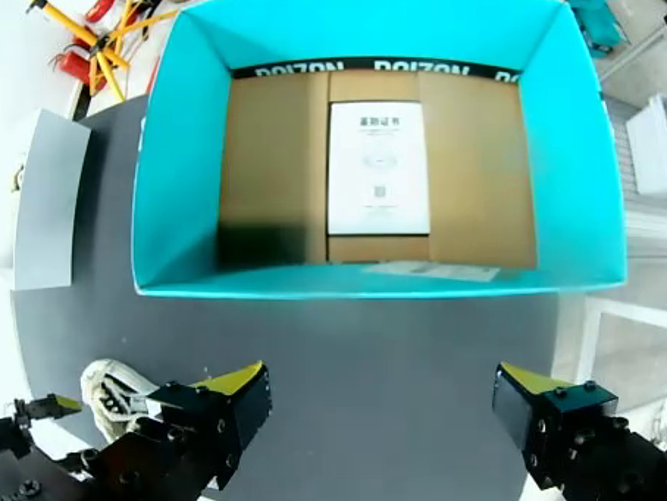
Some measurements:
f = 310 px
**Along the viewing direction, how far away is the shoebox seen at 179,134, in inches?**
10.9

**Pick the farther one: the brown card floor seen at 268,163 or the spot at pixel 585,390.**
brown card floor seen at 268,163

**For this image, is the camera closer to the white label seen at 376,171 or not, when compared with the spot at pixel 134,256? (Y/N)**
N

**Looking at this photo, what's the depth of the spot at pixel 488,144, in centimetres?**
32.6

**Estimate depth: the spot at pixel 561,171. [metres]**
0.245

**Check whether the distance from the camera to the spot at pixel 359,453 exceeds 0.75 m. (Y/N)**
N

